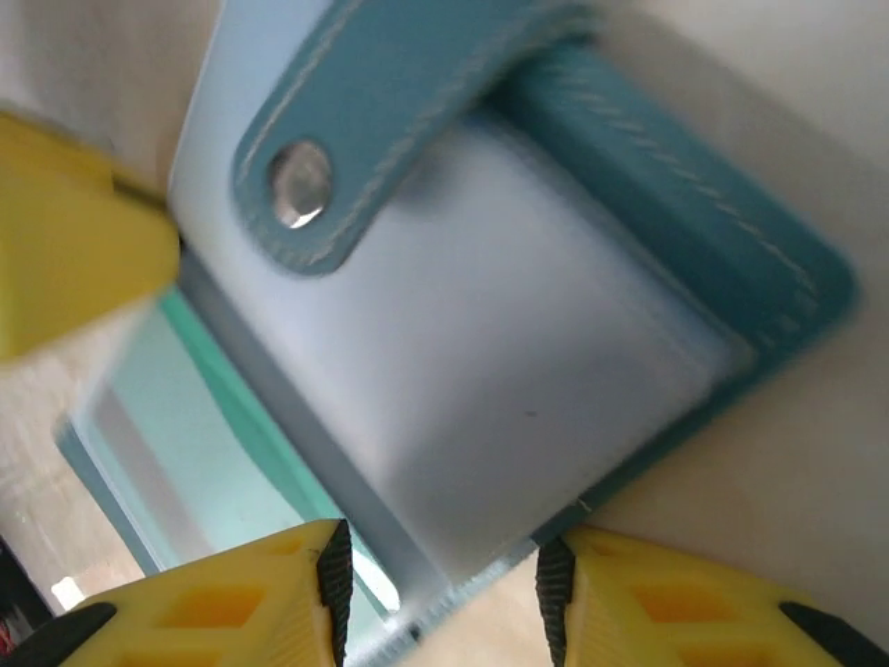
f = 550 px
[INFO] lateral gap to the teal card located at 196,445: Left: 5.8 centimetres
